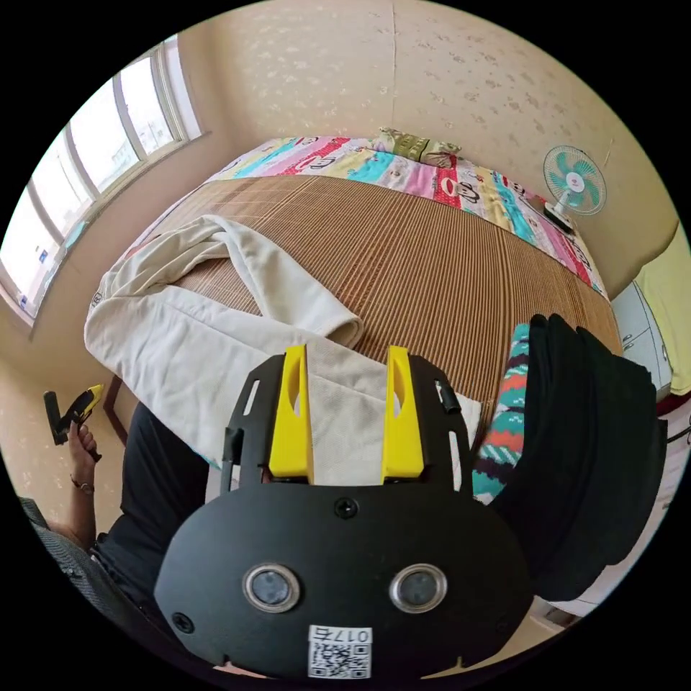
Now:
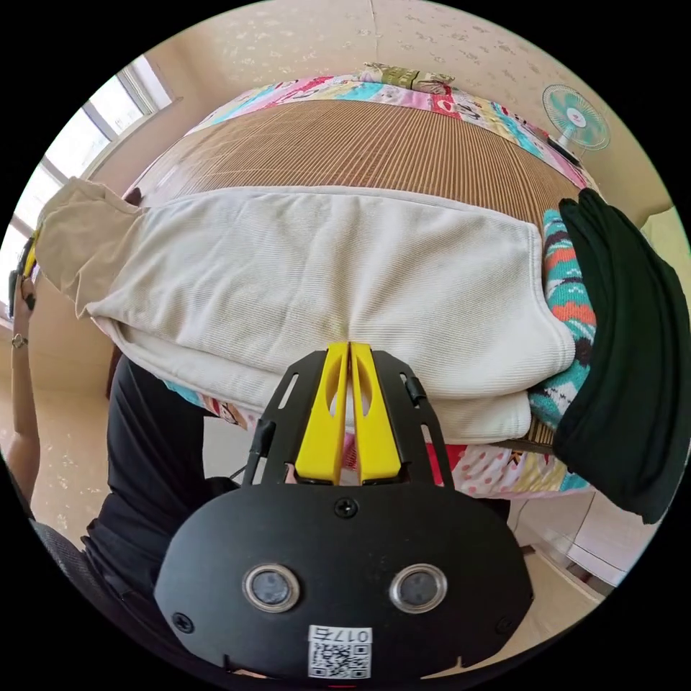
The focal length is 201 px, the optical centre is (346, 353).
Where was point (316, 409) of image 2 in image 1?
moved
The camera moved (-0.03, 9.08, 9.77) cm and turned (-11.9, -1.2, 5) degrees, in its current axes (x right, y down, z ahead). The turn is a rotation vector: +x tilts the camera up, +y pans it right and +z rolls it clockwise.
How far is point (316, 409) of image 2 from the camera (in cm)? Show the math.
Match in image 1: it moved, so can't triangulate
Depth by eye ≈ 7.9 cm
